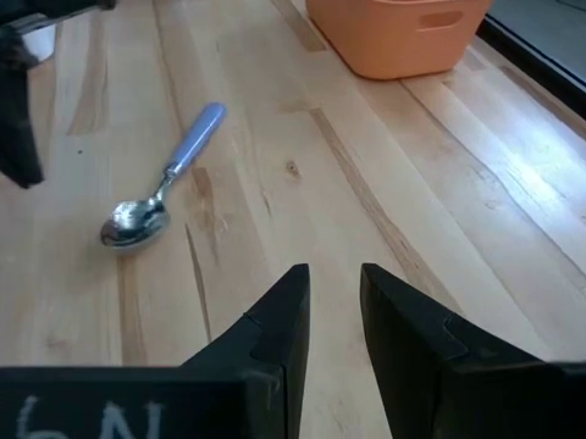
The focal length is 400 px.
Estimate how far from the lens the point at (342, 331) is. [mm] It's about 218 millimetres away.
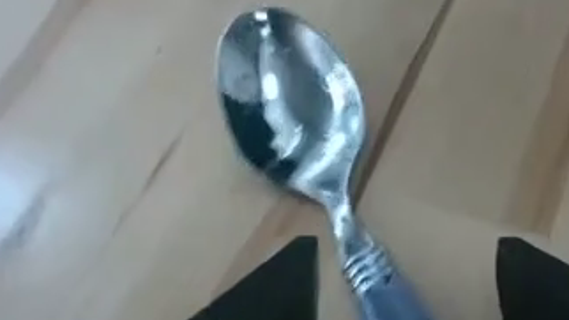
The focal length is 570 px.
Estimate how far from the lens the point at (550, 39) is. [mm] It's about 143 millimetres away.
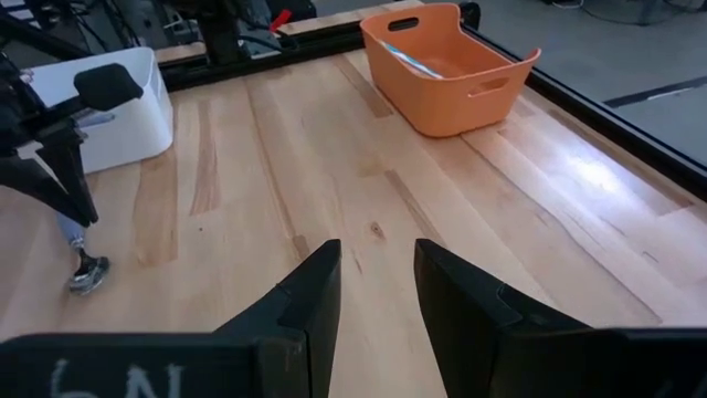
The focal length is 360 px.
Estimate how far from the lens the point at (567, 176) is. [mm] It's about 344 millimetres away.
